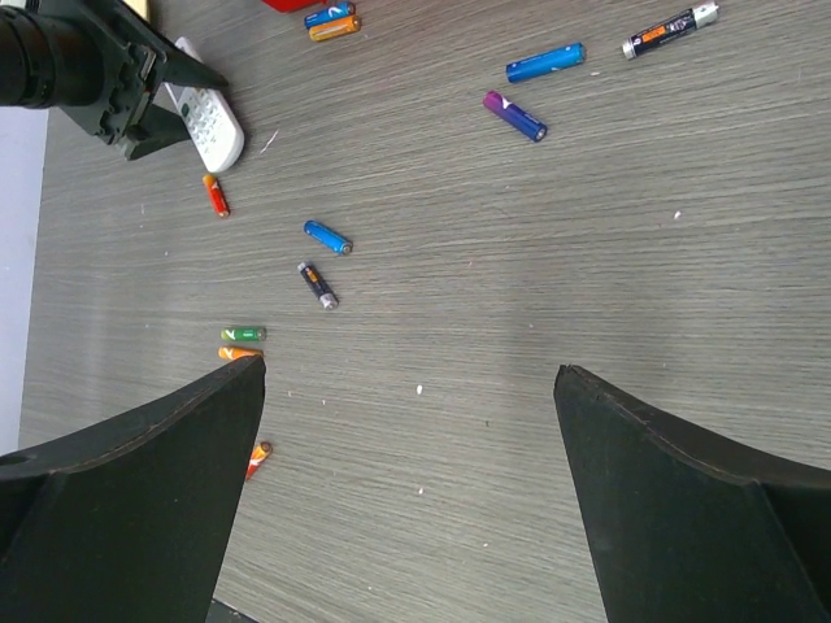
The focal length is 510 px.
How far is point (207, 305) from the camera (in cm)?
43.7
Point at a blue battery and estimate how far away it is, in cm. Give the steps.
Pixel: (566, 57)
Opposite edges: (508, 75), (585, 51)
Apparent span = sqrt((585 - 508)^2 + (75 - 51)^2) = 81 px
Real span: about 4.2 cm
Distance = focal length * real span / apparent span = 510 * 4.2 / 81 = 26.4 cm
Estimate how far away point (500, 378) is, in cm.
28.8
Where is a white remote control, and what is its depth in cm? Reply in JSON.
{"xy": [205, 113], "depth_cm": 41.6}
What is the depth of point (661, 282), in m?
0.247
